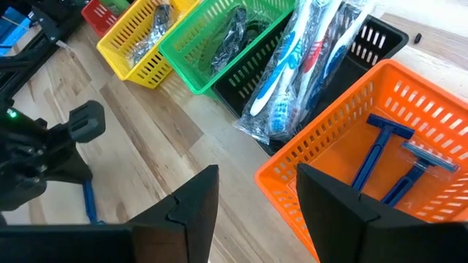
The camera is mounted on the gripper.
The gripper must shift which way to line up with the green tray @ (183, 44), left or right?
left
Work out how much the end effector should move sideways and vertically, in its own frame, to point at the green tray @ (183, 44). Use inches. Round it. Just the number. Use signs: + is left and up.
+3, +2
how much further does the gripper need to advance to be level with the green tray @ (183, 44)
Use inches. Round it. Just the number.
10
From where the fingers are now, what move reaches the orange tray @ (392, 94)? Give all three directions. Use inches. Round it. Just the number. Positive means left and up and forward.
-5, +1, +4
